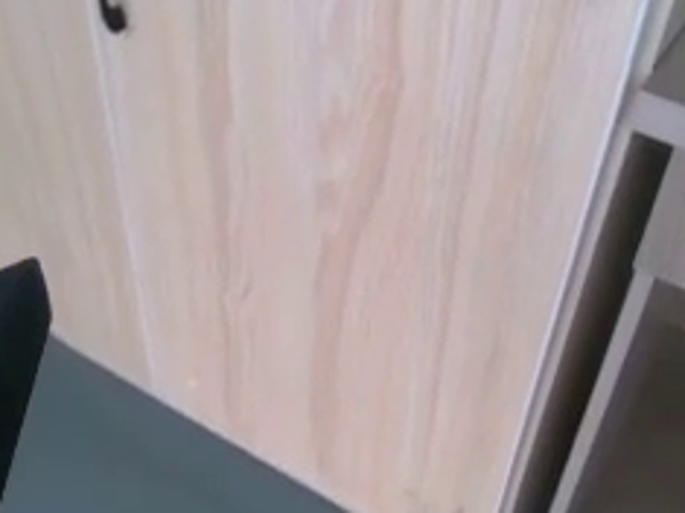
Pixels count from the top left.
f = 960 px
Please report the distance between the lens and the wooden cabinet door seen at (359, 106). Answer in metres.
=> Somewhere near 0.680 m.
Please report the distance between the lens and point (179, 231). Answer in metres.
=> Somewhere near 0.880 m.
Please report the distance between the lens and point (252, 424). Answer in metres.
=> Somewhere near 1.009 m.
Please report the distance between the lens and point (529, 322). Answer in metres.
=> Somewhere near 0.711 m.
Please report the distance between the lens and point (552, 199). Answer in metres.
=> Somewhere near 0.637 m.
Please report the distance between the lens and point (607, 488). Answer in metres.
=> Somewhere near 0.988 m.
